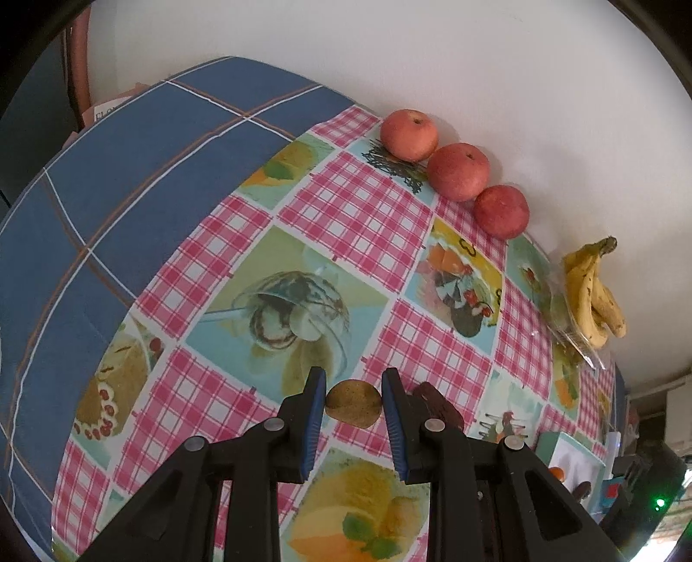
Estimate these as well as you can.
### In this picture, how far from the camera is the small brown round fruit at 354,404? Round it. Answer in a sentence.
The distance from the camera to the small brown round fruit at 354,404 comes out to 0.11 m.

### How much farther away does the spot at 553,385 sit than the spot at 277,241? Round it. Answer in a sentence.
The offset in depth of the spot at 553,385 relative to the spot at 277,241 is 0.07 m.

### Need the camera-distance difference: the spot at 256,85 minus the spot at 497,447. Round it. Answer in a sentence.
The spot at 256,85 sits deeper in the scene than the spot at 497,447, by 0.20 m.

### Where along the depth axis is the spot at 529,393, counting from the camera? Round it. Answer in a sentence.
The camera sees the spot at 529,393 at a depth of 0.24 m.

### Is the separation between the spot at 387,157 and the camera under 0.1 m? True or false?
False.

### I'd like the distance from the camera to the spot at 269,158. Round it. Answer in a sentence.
The distance from the camera to the spot at 269,158 comes out to 0.22 m.

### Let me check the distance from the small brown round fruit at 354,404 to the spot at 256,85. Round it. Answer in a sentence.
The distance from the small brown round fruit at 354,404 to the spot at 256,85 is 0.41 m.

